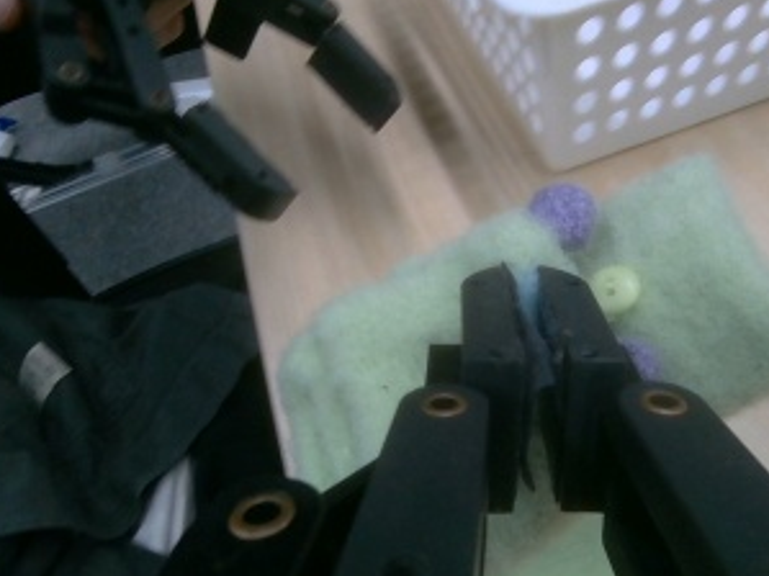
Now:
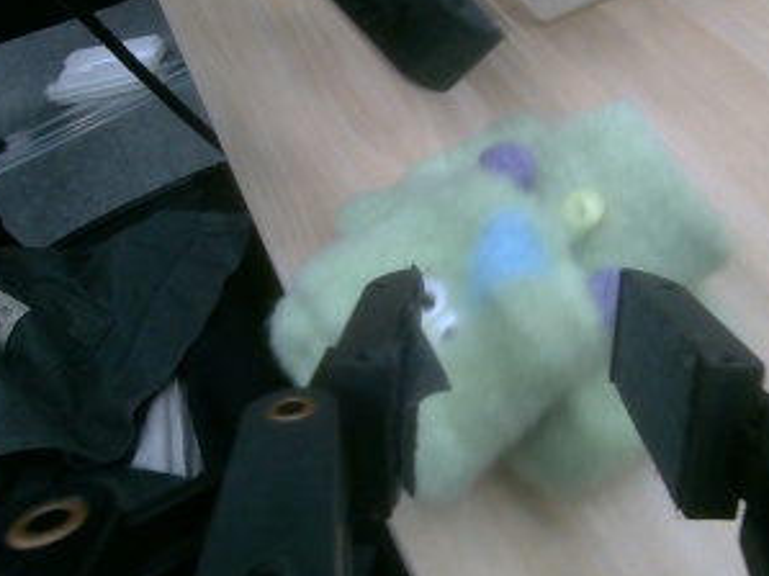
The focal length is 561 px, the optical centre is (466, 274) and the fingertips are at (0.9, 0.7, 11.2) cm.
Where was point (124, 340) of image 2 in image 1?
[147, 411]
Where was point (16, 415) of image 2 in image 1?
[35, 492]
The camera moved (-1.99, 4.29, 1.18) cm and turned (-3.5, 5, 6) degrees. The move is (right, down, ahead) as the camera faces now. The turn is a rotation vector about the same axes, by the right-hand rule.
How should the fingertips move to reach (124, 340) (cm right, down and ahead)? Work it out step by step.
Match in image 1: (147, 411)
Lens distortion: small
With the camera's turn undone = (147, 411) rotated by (3.5, -5, -6) degrees = (100, 418)
Disparity in y = 418 - 340 = 78 px
Pixels from centre = 418 - 274 = 144 px
Depth = (focal length * move down - pixels from centre * move ahead) / disparity = (561 * 4.29 - 144 * 1.18) / 78 = (2406.69 - 169.92) / 78 = 2236.77 / 78 = 28.7 cm
Right of the camera ≈ -17.7 cm
Down from the camera ≈ 3.4 cm
Offset = (right, down, depth) - fingertips = (-17.7, 3.4, 28.7) - (0.9, 0.7, 11.2) = (-18.6, 2.7, 17.5) cm
Would closing now pinch that exact spot? no
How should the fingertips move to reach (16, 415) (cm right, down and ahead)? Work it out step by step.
Match in image 1: (35, 492)
Lens distortion: small
With the camera's turn undone = (35, 492) rotated by (3.5, -5, -6) degrees = (-11, 516)
Disparity in y = 516 - 415 = 101 px
Pixels from centre = 516 - 274 = 242 px
Depth = (focal length * move down - pixels from centre * move ahead) / disparity = (561 * 4.29 - 242 * 1.18) / 101 = (2406.69 - 285.56) / 101 = 2121.13 / 101 = 21.0 cm
Right of the camera ≈ -17.0 cm
Down from the camera ≈ 5.3 cm
Offset = (right, down, depth) - fingertips = (-17.0, 5.3, 21.0) - (0.9, 0.7, 11.2) = (-17.9, 4.6, 9.8) cm
Would closing now pinch that exact spot? no
